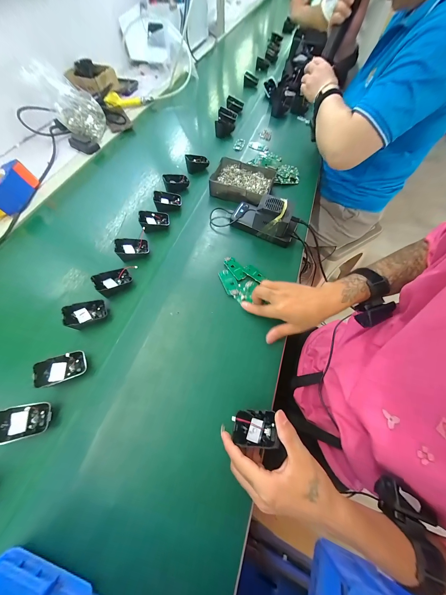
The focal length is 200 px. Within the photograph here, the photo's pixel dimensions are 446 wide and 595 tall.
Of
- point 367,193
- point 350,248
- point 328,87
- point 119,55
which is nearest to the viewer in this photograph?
point 328,87

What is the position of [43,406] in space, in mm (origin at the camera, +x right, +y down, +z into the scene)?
(-285, 172, 317)

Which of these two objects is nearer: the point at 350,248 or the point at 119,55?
the point at 350,248

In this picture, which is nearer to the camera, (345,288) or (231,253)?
(345,288)

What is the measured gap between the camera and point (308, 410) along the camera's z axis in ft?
1.373

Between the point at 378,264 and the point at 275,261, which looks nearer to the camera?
the point at 378,264

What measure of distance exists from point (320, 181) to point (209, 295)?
53.3cm

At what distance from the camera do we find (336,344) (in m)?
0.445

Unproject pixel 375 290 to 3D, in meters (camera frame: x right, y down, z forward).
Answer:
(0.260, -0.012, 0.341)

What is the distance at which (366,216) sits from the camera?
2.220 feet

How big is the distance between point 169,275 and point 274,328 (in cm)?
29.3

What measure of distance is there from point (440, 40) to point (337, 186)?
0.981 ft

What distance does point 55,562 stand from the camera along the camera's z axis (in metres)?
0.241

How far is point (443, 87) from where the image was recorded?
0.397m

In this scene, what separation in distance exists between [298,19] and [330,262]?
1.537 m

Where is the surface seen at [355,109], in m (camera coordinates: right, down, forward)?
(0.288, -0.408, 0.435)

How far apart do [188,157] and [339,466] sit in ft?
2.692

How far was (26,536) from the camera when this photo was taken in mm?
251

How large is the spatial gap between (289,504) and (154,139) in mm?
1276

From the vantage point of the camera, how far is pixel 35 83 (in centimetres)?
58.8

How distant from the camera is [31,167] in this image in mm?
723

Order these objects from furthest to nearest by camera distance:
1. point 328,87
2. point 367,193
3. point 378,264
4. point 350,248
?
point 350,248
point 367,193
point 328,87
point 378,264

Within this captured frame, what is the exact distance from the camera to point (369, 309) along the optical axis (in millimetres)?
353
